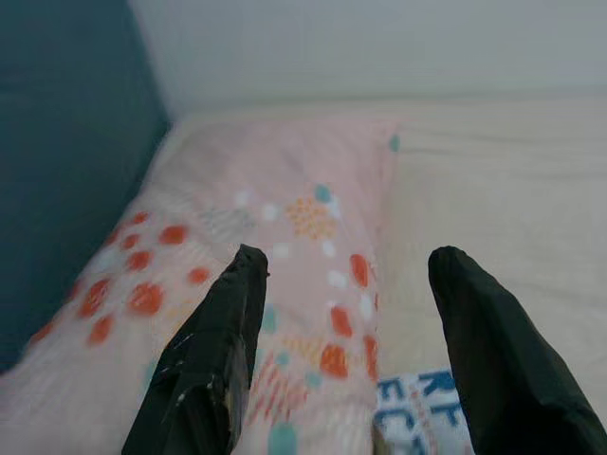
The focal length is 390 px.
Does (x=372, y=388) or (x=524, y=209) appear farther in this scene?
(x=524, y=209)

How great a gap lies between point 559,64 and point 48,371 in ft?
3.65

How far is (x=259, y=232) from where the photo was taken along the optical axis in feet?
1.35

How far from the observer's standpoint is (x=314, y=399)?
316 millimetres

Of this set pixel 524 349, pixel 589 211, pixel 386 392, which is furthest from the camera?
pixel 589 211

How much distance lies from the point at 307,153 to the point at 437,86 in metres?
0.57

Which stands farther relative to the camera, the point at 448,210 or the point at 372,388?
the point at 448,210

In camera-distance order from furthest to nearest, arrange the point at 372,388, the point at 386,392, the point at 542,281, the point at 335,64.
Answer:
the point at 335,64 → the point at 542,281 → the point at 386,392 → the point at 372,388

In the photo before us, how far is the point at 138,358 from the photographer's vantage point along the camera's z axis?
31.2cm

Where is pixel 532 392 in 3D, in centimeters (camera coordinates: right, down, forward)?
(3.6, 2.6, 6.1)

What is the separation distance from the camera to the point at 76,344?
327 millimetres

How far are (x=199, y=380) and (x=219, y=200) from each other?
0.39 m

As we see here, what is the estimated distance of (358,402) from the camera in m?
0.34

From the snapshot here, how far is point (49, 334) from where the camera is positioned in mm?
347

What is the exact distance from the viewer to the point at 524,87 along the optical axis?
0.93m

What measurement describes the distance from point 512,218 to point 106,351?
1.969 feet

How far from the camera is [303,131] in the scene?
542mm

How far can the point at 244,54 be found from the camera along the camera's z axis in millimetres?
848

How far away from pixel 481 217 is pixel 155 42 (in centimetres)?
74.4

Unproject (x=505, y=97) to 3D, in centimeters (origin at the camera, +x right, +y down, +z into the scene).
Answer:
(48.0, -31.3, 92.6)

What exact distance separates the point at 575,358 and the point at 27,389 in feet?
1.82

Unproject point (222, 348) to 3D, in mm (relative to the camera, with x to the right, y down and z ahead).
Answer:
(-14, 21, 67)
